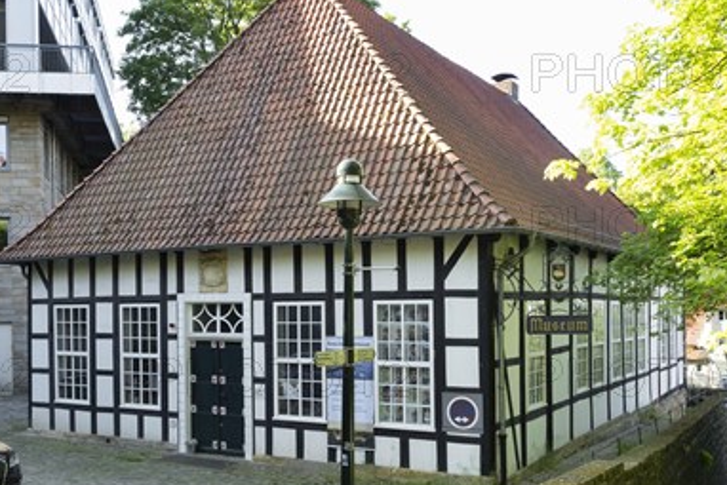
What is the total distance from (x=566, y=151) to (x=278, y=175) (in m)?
13.1

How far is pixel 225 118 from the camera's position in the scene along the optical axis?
16.8 metres

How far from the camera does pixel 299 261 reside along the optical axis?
46.7 ft

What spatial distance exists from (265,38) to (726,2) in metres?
9.90

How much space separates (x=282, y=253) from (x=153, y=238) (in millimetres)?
2574

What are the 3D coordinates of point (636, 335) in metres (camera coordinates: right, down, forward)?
(6.29, 2.15, 21.03)

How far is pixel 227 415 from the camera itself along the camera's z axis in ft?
49.6

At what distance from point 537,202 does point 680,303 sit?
148 inches

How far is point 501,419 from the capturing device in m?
12.7

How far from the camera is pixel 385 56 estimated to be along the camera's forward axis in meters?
16.1

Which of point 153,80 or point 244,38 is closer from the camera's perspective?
point 244,38

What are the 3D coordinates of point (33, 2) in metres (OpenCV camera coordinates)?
(-10.02, -7.27, 27.52)

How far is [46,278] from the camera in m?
17.5

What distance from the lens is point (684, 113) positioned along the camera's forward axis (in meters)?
8.53

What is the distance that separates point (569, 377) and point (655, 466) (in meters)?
4.22

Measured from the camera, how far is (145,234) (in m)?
15.7

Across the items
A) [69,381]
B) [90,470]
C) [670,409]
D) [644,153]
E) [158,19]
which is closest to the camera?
[644,153]

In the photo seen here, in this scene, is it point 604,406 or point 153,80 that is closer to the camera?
point 604,406

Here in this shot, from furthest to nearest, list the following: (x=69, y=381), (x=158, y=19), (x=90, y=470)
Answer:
(x=158, y=19) > (x=69, y=381) > (x=90, y=470)

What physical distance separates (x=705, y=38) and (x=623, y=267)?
468 cm

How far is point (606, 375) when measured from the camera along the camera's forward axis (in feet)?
60.6

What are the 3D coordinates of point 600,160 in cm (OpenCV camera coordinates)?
(221, -76, 859)

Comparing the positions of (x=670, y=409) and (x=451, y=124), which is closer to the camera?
(x=451, y=124)
